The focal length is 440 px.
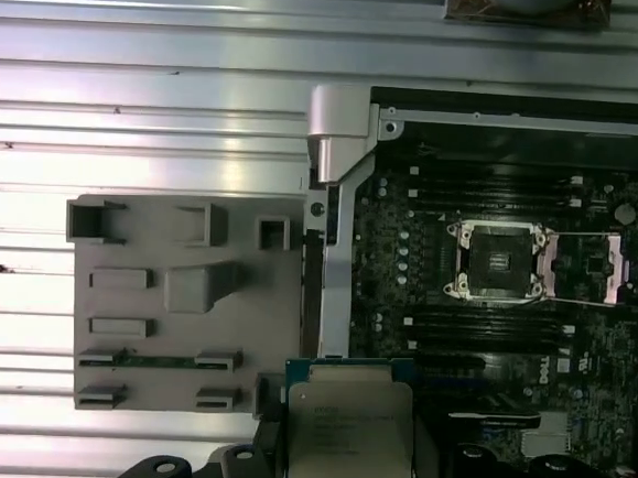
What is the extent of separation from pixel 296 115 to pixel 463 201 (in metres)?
0.18

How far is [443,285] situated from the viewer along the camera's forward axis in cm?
40.6

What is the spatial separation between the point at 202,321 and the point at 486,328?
0.884 feet

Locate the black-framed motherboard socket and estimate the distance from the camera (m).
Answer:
(500,262), 0.403 m

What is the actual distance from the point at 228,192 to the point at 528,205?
0.931 feet

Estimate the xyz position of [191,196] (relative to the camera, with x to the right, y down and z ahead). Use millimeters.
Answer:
(-122, -40, 421)

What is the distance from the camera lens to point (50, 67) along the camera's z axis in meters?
0.43

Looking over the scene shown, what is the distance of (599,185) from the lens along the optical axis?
1.335 ft

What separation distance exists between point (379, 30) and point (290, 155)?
0.15 metres

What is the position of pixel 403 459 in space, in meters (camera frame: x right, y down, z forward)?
(0.029, 0.076, 0.146)

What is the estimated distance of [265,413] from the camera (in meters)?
0.14

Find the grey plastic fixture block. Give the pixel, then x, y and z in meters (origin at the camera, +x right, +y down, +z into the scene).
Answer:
(183, 303), at (-0.087, 0.041, 0.280)

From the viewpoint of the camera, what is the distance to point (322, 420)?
14.7 cm

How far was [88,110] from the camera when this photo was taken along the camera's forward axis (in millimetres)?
428

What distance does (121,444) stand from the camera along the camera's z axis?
42.4cm

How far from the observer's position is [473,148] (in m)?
0.34

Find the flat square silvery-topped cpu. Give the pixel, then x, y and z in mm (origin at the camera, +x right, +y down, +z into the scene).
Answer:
(349, 430), at (11, 65, 146)
